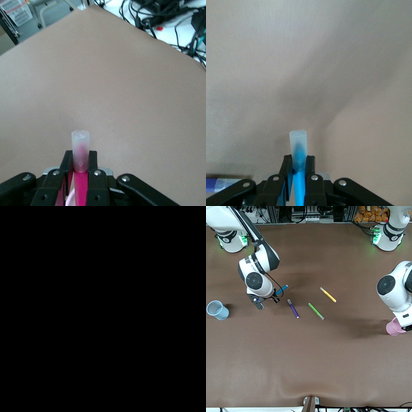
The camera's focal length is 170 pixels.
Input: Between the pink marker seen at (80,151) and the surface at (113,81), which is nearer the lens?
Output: pink marker seen at (80,151)
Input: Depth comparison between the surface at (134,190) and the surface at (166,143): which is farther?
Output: surface at (166,143)
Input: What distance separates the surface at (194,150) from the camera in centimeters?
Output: 34.1
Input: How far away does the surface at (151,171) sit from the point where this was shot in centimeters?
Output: 33.5
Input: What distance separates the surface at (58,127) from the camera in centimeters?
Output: 43.2
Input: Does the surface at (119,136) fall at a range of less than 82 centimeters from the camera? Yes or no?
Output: yes
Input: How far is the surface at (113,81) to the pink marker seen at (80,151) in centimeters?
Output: 35.5
